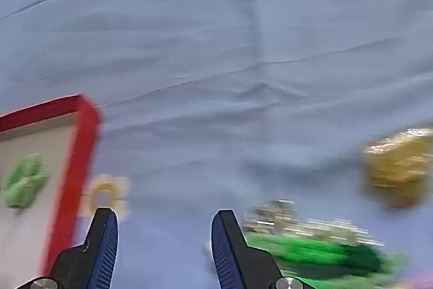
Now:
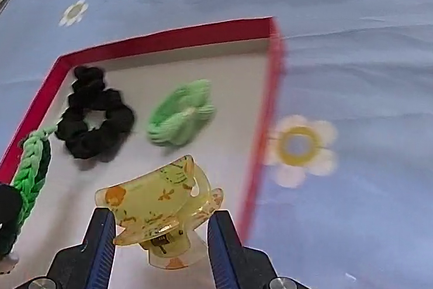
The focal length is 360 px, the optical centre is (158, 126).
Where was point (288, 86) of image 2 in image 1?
[102, 149]
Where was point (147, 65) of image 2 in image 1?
[6, 141]
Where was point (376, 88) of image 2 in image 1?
[167, 141]
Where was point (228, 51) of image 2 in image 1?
[60, 124]
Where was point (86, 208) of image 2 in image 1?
out of view
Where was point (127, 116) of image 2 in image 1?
out of view
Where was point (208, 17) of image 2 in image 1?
[52, 92]
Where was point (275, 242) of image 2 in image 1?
hidden
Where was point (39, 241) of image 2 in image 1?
out of view
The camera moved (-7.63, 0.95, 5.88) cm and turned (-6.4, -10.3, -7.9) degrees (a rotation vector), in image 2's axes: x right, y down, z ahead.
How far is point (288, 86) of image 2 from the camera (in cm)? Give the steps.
Match in image 1: (102, 149)
Lens distortion: too large to triangulate
Depth by eye ≈ 21.4 cm
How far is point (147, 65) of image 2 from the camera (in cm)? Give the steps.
Match in image 1: (6, 141)
Lens distortion: too large to triangulate
Depth by eye ≈ 29.1 cm
